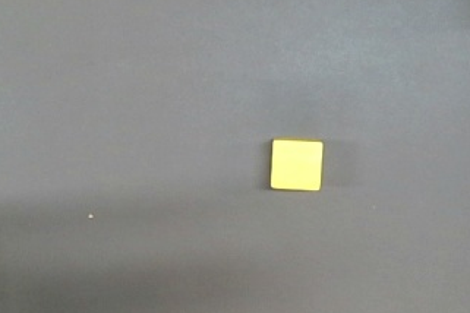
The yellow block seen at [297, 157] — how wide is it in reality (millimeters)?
48 millimeters

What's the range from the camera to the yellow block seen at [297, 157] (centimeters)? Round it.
The camera is 57 centimeters from the yellow block seen at [297, 157].

